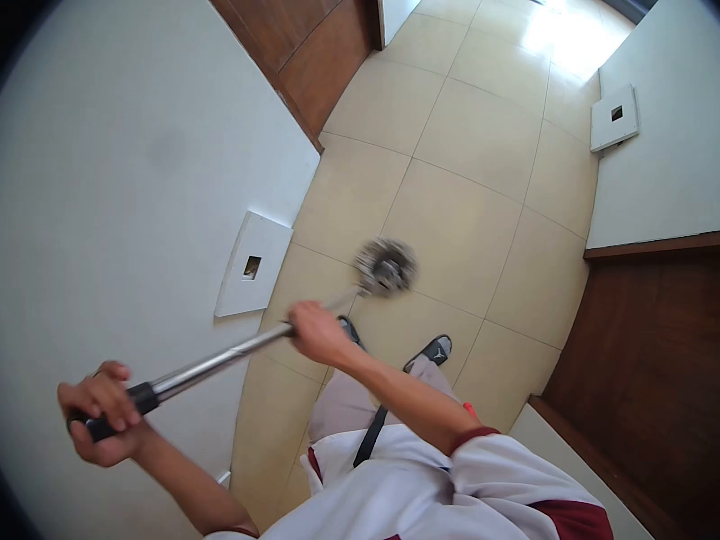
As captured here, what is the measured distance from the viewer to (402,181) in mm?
1224

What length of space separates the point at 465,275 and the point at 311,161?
87.9 cm

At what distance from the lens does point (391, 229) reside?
3.981 feet

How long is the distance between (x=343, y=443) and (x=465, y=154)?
49.88 inches

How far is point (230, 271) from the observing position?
91.5 centimetres

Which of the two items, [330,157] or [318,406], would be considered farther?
[330,157]

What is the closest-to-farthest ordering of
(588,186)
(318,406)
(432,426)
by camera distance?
(432,426) → (318,406) → (588,186)

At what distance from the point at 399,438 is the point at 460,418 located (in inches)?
8.85

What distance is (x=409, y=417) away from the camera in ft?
1.165

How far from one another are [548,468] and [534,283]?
1.117 metres

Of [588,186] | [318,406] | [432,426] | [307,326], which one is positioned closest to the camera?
[432,426]

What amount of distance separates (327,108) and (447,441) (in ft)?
4.645

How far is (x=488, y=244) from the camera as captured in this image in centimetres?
115.0

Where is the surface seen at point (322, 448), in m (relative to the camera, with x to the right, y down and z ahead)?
(-0.089, 0.386, 0.510)

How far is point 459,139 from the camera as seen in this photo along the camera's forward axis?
117.6 centimetres

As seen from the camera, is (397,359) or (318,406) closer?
(318,406)

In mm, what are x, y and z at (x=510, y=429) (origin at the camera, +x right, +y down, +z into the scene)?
(767, 826, 1102)

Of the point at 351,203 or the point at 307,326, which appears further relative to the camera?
the point at 351,203

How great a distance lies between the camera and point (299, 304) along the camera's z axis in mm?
487

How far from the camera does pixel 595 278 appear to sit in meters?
0.952

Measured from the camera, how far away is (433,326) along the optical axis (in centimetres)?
118.0

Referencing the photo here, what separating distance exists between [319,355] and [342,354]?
39mm

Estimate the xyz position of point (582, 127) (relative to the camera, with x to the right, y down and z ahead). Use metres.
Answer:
(1.309, -0.891, 1.091)
